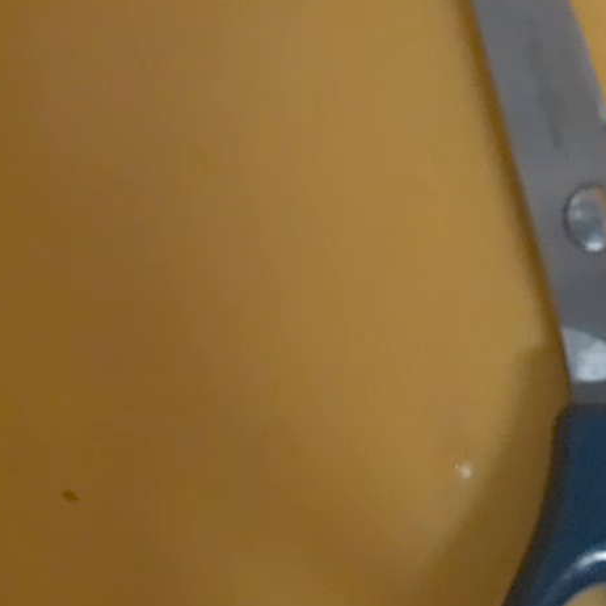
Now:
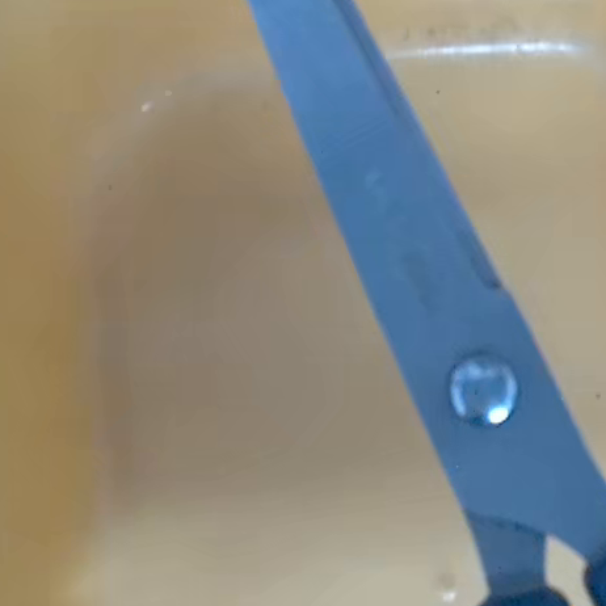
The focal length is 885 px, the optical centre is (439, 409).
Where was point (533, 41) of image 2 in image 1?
out of view
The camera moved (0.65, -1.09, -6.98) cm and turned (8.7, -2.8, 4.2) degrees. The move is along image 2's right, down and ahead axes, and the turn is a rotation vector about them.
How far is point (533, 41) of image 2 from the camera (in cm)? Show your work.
In image 1: out of view, so can't triangulate
Depth by eye ≈ 19.5 cm
